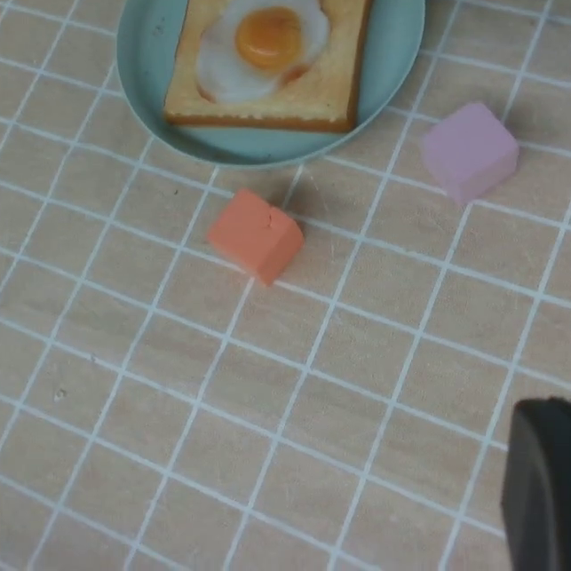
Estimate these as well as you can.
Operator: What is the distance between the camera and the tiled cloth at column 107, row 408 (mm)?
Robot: 447 mm from the camera.
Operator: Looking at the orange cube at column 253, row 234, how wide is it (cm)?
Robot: Maybe 4.6 cm.
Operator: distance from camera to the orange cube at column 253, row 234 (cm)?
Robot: About 42.1 cm from the camera.
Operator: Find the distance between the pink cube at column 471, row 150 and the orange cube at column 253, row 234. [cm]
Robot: Just about 11.8 cm.
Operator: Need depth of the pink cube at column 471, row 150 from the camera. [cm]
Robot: It's about 40.7 cm away.
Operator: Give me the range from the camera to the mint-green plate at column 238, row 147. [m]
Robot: Maybe 0.475 m.
